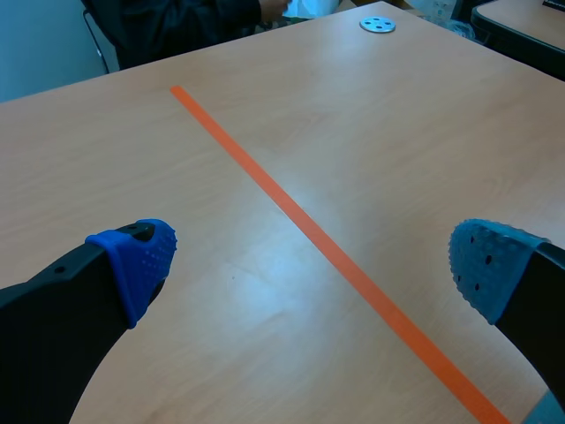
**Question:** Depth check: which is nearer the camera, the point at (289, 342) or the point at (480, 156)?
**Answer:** The point at (289, 342)

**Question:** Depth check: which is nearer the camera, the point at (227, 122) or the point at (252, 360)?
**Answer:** The point at (252, 360)

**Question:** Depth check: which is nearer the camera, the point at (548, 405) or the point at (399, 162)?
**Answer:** The point at (548, 405)

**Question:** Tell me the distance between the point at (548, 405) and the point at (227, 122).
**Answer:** 45.6cm

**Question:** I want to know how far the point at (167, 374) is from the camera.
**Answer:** 28.2cm

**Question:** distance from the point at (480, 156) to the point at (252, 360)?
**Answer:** 38.7cm

